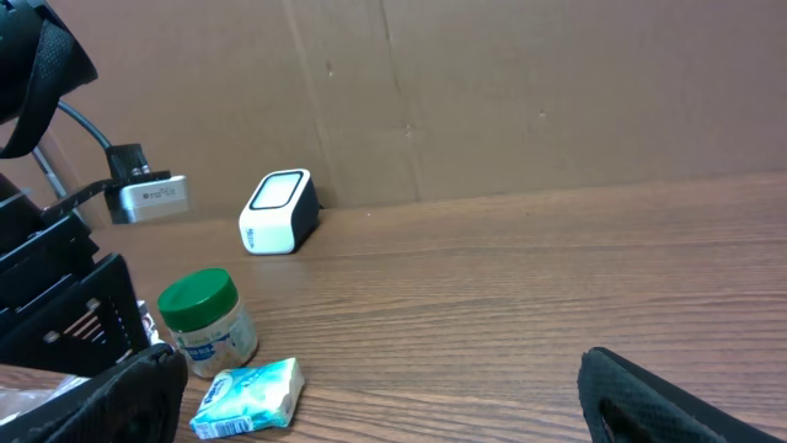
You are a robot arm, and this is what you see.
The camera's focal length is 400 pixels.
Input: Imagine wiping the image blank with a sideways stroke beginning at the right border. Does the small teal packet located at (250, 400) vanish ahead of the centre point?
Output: no
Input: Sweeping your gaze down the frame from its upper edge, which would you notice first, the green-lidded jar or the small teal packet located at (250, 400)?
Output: the green-lidded jar
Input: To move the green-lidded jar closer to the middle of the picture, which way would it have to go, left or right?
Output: right
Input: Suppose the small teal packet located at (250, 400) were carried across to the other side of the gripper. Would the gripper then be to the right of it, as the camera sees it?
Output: no
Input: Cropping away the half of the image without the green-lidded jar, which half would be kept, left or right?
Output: left
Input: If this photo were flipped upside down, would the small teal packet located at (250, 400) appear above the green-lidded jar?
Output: yes
